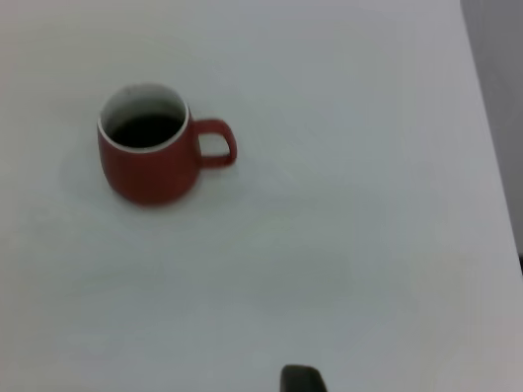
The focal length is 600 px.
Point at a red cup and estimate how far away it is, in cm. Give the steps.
Location: (155, 175)
Edge pixels: (126, 87), (190, 188)
Span in the image = sqrt((190 - 126)^2 + (188 - 87)^2) = 120 px
Actual span: about 11.1 cm
Distance from the camera = focal length * actual span / span in the image = 600 * 11.1 / 120 = 55.5 cm
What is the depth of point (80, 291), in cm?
54.5
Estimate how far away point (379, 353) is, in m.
0.515
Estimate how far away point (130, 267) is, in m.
0.556
